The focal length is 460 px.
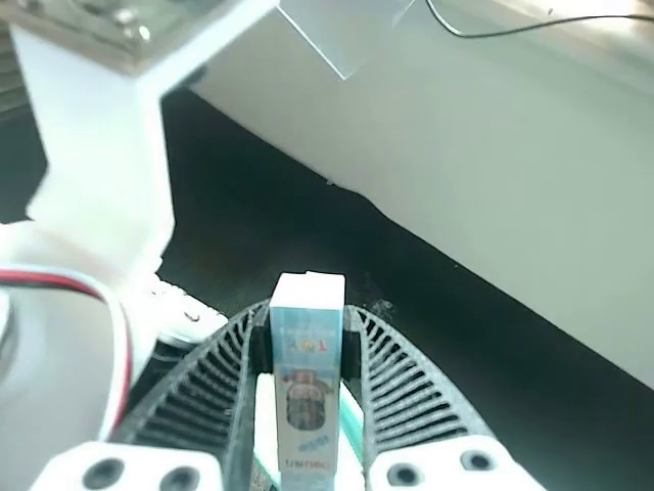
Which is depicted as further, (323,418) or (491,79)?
(491,79)

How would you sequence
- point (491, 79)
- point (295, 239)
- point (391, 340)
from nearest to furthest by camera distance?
point (391, 340) < point (491, 79) < point (295, 239)

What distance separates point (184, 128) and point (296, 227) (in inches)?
8.38

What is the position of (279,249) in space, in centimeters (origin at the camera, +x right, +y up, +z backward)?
(-6.1, -0.3, -47.2)

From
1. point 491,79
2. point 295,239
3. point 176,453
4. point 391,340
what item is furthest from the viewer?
point 295,239

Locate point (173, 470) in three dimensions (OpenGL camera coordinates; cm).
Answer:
(-2.7, -3.6, -7.4)

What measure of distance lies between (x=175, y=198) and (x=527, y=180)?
35.4 cm

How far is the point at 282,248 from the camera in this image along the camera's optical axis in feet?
1.554

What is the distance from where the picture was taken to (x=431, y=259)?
0.488 metres

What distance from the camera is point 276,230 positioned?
48.7cm

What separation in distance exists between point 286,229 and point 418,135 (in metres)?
0.169

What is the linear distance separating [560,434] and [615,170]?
0.219m

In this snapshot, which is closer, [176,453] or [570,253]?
[176,453]

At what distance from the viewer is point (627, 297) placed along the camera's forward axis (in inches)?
15.16

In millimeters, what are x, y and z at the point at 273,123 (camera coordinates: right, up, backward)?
(-77, 144, -541)

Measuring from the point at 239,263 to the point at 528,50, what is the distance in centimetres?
30.6

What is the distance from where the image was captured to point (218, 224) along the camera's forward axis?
48.3cm

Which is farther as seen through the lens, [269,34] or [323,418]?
[269,34]

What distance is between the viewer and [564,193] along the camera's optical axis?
36.2cm

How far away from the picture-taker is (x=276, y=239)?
0.480 meters

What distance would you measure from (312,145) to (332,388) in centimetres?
41.7

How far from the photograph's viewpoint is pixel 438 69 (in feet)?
1.199

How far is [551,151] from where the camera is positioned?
34.8 centimetres
